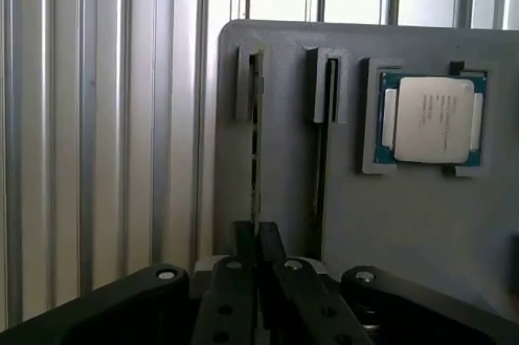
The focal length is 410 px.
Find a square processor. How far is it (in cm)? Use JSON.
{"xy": [431, 115], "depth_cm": 19.7}
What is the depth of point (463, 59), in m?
0.209
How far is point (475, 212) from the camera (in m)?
0.215
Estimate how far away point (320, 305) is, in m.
0.086
